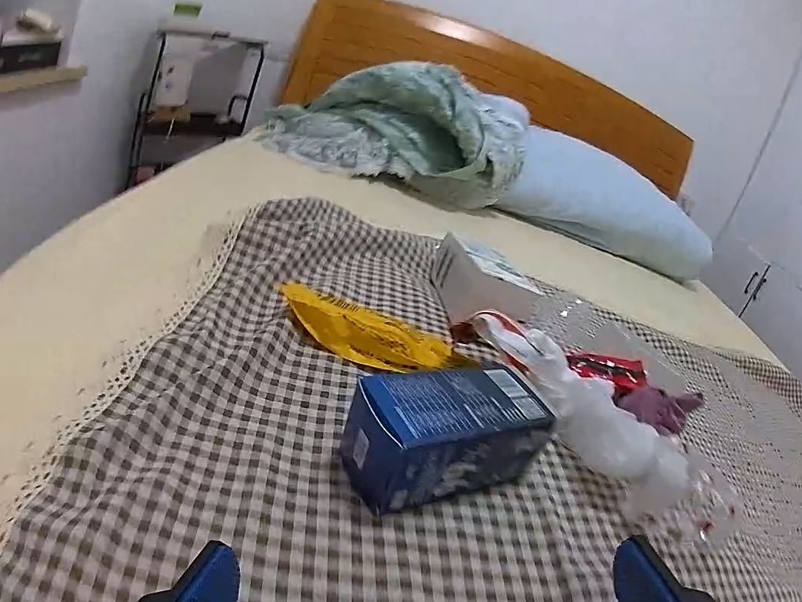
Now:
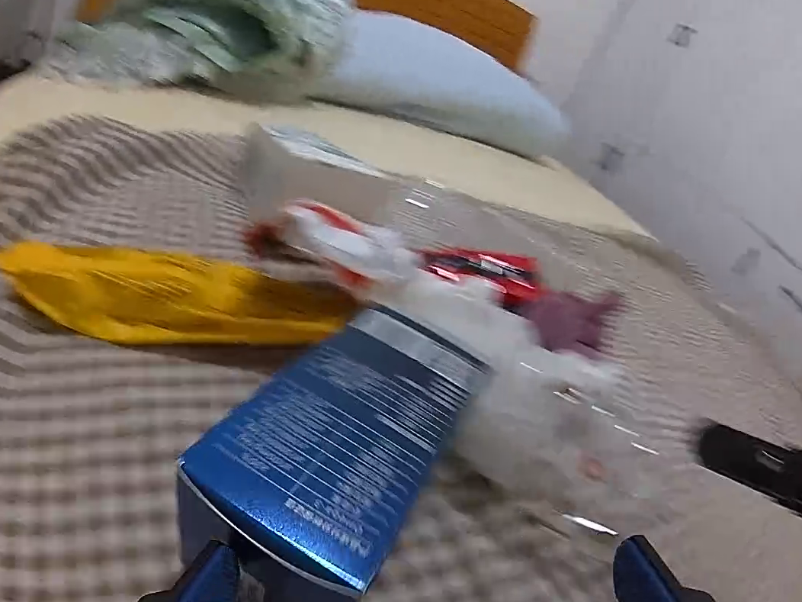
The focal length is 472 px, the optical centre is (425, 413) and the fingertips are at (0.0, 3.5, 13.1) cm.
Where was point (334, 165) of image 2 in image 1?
[507, 281]
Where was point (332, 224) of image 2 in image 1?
[507, 328]
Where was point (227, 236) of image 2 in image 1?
[428, 316]
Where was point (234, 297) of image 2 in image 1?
[432, 357]
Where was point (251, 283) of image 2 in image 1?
[444, 351]
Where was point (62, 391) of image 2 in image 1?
[321, 381]
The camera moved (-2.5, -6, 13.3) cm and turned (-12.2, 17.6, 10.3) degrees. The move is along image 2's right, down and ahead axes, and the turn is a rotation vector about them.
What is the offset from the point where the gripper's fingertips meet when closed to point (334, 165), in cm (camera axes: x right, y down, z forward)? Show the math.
In image 1: (507, 281)
Lens distortion: too large to triangulate
Depth ≈ 26.9 cm
Right of the camera ≈ -5.9 cm
Down from the camera ≈ -15.9 cm
Offset = (right, down, depth) − fingertips = (-5.9, -15.9, 26.9) − (0.0, 3.5, 13.1) = (-5.9, -19.4, 13.8) cm
Between the fingers? no
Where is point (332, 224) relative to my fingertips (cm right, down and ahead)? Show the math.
In image 1: (507, 328)
Lens distortion: too large to triangulate
Depth ≈ 22.5 cm
Right of the camera ≈ -4.8 cm
Down from the camera ≈ -9.7 cm
Offset = (right, down, depth) − fingertips = (-4.8, -9.7, 22.5) − (0.0, 3.5, 13.1) = (-4.8, -13.2, 9.4) cm
Between the fingers? no
